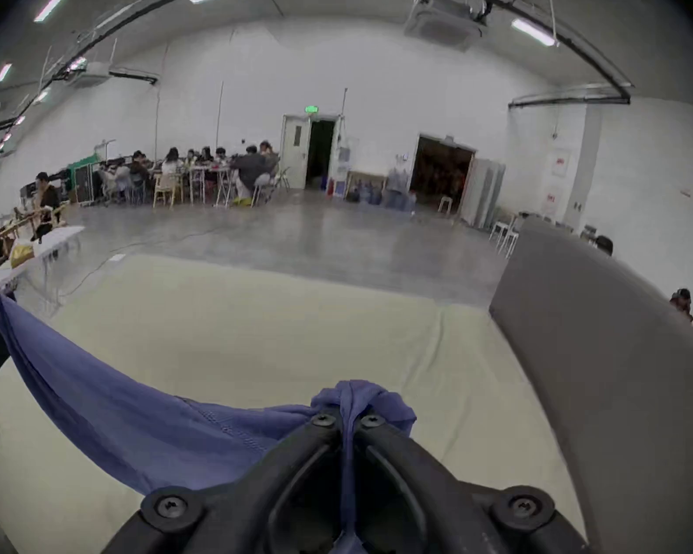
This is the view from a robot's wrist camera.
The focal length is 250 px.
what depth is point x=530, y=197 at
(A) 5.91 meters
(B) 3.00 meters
(A) 5.91 meters
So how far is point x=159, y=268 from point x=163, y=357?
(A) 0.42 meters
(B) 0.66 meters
(B) 0.66 meters
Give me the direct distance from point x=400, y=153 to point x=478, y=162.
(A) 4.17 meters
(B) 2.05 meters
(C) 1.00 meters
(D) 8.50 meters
(B) 2.05 meters
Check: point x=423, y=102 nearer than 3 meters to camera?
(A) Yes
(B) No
(B) No
